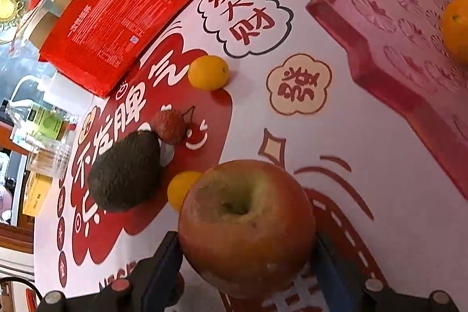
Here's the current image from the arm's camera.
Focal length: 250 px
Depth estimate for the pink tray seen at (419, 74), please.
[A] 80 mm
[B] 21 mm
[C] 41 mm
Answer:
A
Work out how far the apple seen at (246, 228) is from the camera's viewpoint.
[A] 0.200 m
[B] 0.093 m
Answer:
B
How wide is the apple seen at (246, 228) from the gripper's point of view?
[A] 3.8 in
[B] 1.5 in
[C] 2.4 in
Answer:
C
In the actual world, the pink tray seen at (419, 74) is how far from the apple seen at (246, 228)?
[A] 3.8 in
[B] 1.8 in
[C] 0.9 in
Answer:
A
